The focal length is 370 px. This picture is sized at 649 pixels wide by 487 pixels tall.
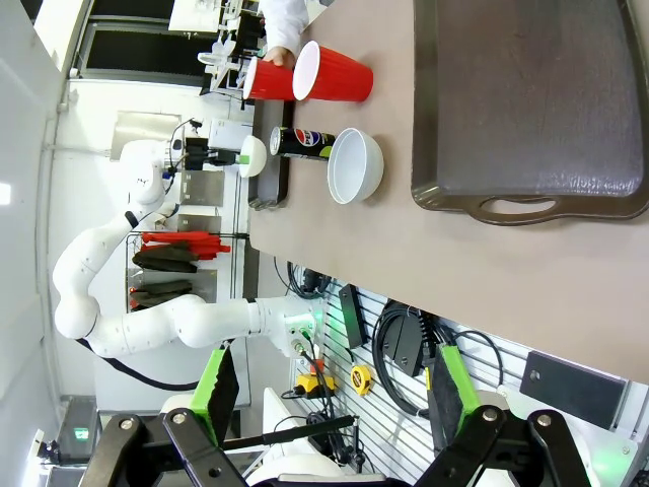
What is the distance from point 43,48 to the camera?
80.62 inches

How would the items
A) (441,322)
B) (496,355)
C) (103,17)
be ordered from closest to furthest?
(496,355) < (441,322) < (103,17)

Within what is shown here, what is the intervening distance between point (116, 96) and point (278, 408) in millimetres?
3648

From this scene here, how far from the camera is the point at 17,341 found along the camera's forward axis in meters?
2.31

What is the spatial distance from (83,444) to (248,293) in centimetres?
280.7

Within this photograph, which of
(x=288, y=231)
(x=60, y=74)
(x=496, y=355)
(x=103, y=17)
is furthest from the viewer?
(x=103, y=17)

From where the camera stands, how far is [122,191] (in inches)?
135.49

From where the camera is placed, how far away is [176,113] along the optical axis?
141.02 inches

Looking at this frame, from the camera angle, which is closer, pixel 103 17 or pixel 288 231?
pixel 288 231

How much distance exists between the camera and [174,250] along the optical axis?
371.6cm

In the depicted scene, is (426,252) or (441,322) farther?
(441,322)

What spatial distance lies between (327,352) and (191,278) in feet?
11.37

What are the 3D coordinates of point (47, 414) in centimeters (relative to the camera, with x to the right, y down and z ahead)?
(-302.7, 174.4, 282.9)

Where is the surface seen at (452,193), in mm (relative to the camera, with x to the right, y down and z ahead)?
(140, -66, 400)

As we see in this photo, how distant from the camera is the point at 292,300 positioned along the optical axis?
3.416ft

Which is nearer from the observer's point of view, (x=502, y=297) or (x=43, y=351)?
(x=502, y=297)

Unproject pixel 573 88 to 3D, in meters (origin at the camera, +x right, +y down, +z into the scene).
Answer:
(0.216, -0.144, 0.253)

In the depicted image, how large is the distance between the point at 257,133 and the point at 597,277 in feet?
3.44

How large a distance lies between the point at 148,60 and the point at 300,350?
12.496 ft

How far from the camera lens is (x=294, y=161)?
836 millimetres

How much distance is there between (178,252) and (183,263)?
0.23 meters

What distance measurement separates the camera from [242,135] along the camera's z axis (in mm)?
3935

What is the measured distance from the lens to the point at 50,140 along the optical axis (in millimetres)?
2816
